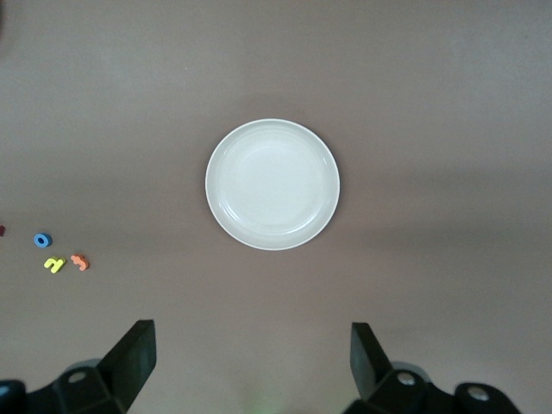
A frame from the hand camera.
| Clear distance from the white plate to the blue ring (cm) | 29.8 |
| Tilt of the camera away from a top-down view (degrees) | 17 |
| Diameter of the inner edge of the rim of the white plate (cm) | 18.8 |
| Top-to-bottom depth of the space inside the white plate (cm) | 1.9 |
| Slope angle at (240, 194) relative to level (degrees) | 2 |
